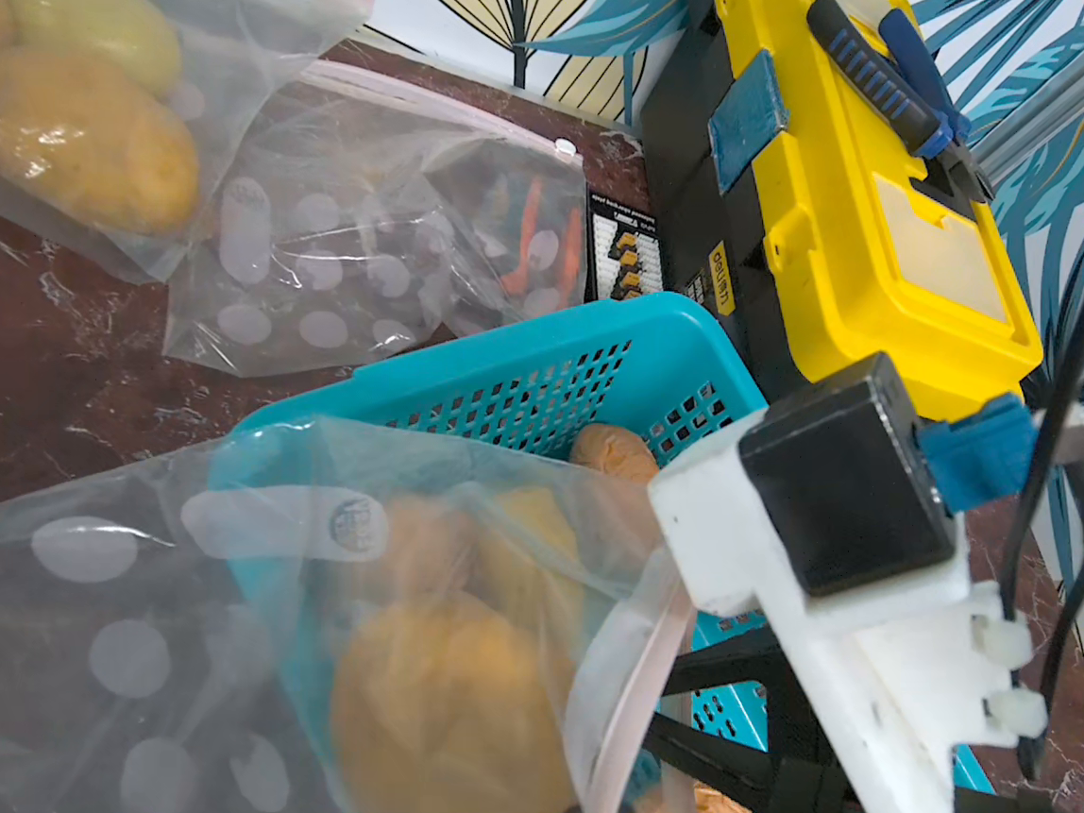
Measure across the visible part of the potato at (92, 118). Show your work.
Real size ≈ 6.9 cm
Opposite edges: (45, 200), (121, 69)
Apparent size = √((121 - 45)² + (200 - 69)²) = 151 px
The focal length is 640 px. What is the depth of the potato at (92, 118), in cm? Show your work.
Depth = focal length · real size / apparent size = 640 · 6.9 / 151 = 29.2 cm
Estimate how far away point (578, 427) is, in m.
0.383
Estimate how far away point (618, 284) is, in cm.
46.4
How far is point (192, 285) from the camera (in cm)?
32.2
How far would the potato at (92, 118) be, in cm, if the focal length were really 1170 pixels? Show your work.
Depth = focal length · real size / apparent size = 1170 · 6.9 / 151 = 53.5 cm
